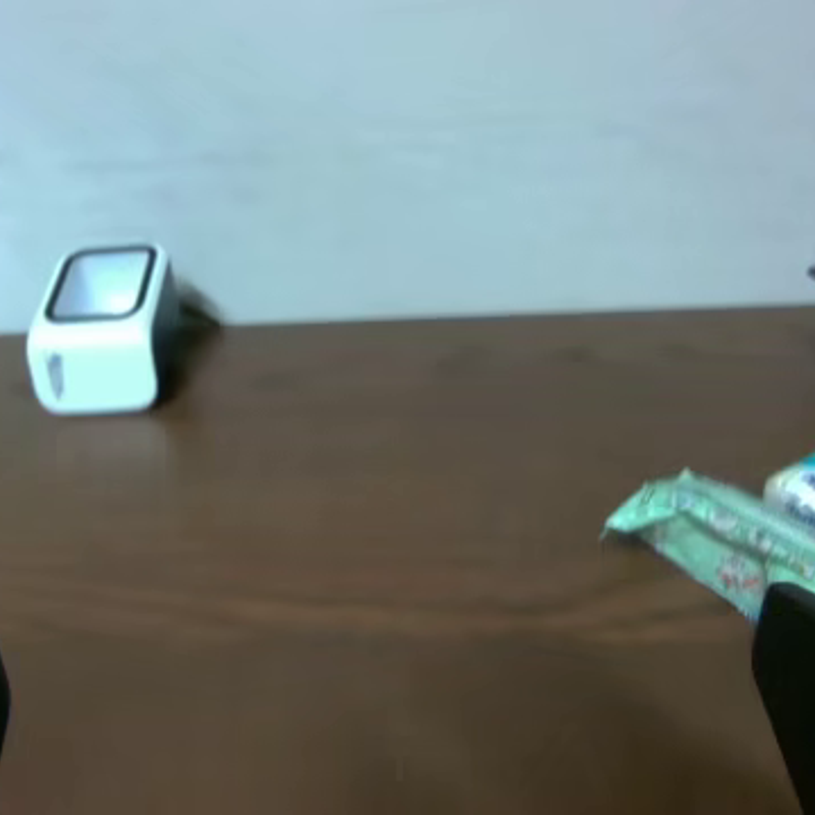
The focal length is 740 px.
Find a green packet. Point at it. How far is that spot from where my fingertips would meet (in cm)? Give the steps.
Where the fingertips would meet: at (356, 674), depth ≈ 9.5 cm
Green packet: at (743, 551), depth ≈ 29.9 cm
Ahead = object depth − fingertip depth = 29.9 − 9.5 = 20.4 cm
Right of the fingertips ≈ 15.8 cm
Down from the fingertips ≈ 2.5 cm
Total distance = √(ahead² + right² + down²) = √(20.4² + 15.8² + 2.5²) = 25.9 cm
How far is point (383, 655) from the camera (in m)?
0.312
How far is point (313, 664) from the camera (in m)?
0.310
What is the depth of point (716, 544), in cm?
30.8
